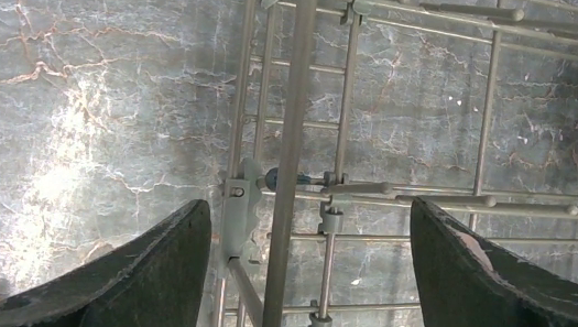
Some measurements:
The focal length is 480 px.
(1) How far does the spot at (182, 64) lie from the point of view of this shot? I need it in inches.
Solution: Around 10.0 in.
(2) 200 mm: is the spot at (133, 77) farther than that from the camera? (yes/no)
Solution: yes
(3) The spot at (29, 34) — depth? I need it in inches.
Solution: I'd say 9.2 in.
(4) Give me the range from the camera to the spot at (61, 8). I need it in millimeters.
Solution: Looks like 237 mm.
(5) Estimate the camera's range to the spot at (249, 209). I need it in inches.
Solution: About 6.8 in from the camera.
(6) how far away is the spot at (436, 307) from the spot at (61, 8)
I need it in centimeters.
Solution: Roughly 22.1 cm in a straight line.
